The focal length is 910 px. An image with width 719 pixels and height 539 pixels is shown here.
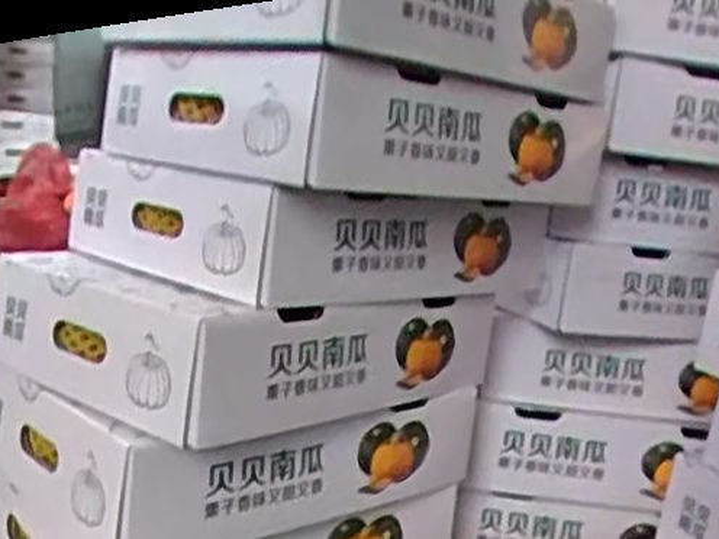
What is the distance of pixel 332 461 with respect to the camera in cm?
70.3

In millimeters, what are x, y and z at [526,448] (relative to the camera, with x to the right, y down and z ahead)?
(164, 175, 887)

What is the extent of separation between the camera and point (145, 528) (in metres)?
0.60

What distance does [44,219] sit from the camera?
5.767 ft

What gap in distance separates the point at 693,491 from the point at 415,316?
0.30 m

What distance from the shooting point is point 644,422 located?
2.946 feet

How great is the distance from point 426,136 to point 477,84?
0.221 ft

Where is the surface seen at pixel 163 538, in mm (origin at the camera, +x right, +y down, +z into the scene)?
(-132, 181, 612)

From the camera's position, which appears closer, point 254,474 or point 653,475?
point 254,474

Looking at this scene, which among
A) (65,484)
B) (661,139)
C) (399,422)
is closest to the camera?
(65,484)

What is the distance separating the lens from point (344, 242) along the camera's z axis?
660mm

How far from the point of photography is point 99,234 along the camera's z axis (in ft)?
2.47

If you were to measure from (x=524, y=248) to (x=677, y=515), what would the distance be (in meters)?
0.27

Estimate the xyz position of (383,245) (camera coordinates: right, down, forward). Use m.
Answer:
(0.018, -0.018, 0.688)

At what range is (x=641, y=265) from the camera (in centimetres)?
86.8

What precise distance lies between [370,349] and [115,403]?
0.19 meters

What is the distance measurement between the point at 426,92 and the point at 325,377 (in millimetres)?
216

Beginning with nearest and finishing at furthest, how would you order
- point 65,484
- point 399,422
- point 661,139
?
point 65,484 → point 399,422 → point 661,139

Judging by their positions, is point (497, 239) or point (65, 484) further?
point (497, 239)

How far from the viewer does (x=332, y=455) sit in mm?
703

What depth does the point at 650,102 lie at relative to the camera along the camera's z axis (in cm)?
82.8

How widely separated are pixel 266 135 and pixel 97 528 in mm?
288

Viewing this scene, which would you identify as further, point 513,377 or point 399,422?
point 513,377
